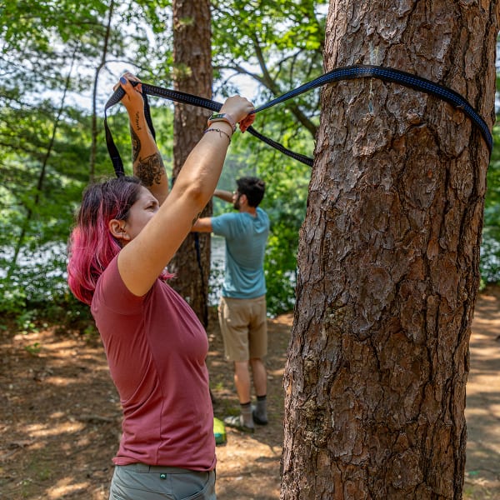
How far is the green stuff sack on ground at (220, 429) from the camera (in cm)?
436.3
